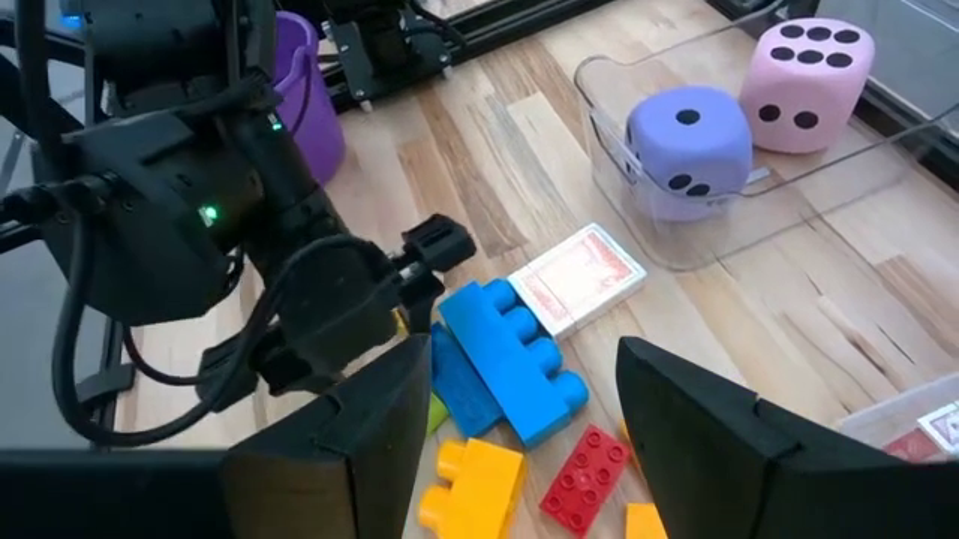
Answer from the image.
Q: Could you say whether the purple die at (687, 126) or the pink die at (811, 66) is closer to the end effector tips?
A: the purple die
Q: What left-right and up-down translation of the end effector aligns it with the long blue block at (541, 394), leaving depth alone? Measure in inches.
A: 1.2 in to the right and 5.5 in down
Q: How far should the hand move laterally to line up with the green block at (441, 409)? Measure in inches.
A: 1.6 in to the left
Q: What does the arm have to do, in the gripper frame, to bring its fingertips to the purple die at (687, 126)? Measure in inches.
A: 5.6 in to the right, 1.2 in up and 11.0 in forward
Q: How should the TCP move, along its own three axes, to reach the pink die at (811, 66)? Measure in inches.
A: 9.5 in to the right, 2.9 in up and 12.0 in forward
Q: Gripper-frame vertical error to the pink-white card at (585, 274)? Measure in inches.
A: 3.3 in down
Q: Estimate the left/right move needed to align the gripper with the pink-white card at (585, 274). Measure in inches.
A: 2.8 in to the right
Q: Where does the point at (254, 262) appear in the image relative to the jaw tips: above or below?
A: above
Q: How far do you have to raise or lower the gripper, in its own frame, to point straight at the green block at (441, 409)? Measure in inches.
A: 6.5 in down
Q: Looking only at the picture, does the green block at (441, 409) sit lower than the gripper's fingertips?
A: yes
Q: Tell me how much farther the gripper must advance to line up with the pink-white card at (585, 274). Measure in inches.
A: approximately 10.5 in
